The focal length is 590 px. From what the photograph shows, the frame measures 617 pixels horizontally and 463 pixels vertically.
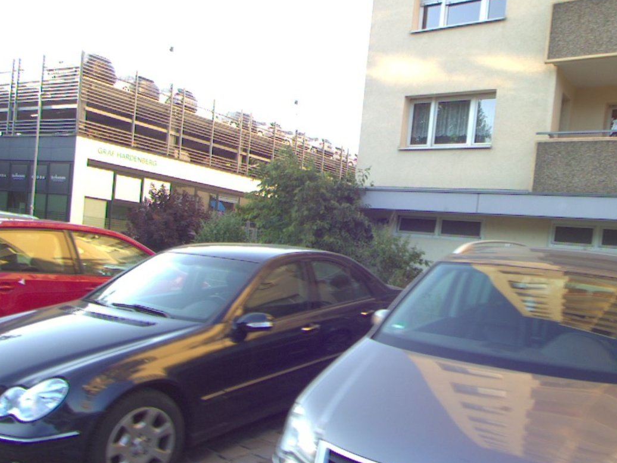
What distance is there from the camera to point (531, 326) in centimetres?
388

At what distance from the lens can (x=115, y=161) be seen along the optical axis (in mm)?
32576

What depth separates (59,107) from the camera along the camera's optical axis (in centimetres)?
3781

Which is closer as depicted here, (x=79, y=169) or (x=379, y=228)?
(x=379, y=228)

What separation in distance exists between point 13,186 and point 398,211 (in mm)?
26915

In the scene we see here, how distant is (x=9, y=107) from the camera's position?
41.0 m

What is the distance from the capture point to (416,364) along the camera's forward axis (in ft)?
9.33

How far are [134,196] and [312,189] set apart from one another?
70.8 feet

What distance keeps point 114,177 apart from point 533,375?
3207cm

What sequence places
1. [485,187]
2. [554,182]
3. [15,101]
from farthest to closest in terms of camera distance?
1. [15,101]
2. [485,187]
3. [554,182]

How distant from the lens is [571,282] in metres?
3.28

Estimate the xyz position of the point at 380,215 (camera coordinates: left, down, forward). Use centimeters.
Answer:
(-185, -39, 1500)

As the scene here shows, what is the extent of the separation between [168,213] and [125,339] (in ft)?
40.0

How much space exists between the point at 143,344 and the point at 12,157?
112 ft

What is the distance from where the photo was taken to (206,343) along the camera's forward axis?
3838 millimetres

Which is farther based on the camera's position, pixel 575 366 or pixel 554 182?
pixel 554 182

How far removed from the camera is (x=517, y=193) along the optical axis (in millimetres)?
12301

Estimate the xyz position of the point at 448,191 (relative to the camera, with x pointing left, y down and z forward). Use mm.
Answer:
(-3299, -906, 13651)

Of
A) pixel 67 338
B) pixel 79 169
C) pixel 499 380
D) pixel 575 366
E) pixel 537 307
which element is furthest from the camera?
pixel 79 169

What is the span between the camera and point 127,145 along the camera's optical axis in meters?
33.1

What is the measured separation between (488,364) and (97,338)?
2343mm

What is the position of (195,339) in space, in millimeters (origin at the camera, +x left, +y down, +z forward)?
(708, 665, 3796)

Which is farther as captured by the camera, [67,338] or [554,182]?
[554,182]
